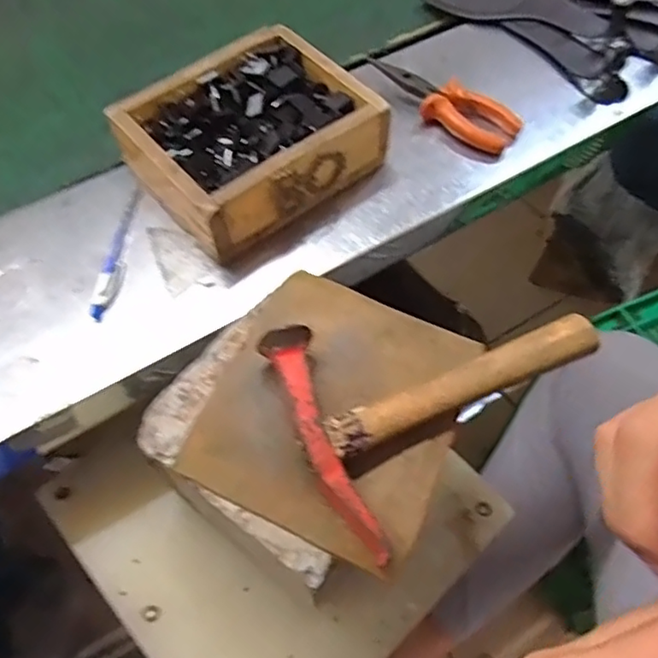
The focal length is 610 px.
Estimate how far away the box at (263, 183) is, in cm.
51.5
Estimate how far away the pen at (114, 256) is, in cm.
48.7
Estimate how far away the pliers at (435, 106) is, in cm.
56.2
